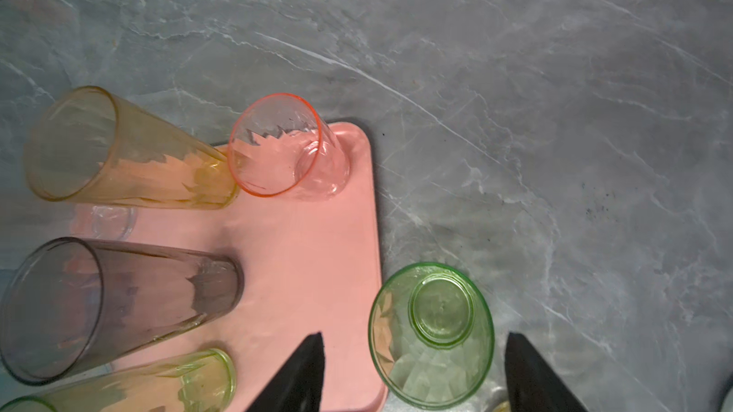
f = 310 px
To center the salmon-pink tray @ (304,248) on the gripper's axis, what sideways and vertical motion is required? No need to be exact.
Left: 4 inches, down: 5 inches.

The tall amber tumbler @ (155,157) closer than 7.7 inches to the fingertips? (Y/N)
N.

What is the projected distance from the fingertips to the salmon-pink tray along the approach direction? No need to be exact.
8 inches.

